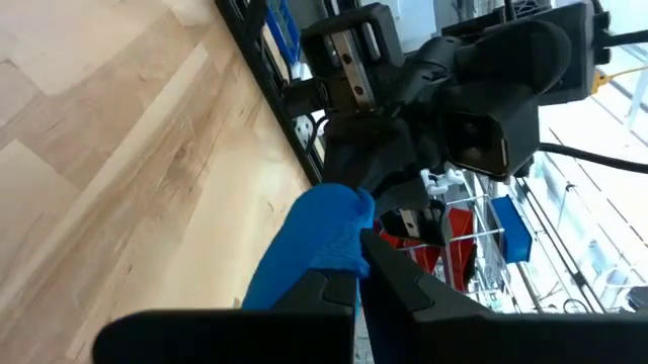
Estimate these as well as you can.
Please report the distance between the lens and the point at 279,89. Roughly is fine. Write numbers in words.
Fifty-five centimetres.
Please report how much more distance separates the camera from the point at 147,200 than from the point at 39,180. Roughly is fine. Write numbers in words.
Seven centimetres.
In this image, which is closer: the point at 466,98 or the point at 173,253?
The point at 466,98.
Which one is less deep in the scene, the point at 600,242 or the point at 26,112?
The point at 26,112.
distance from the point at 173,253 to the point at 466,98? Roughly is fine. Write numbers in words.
Twenty-five centimetres.
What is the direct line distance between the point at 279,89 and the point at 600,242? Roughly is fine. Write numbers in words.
Four hundred nineteen centimetres.
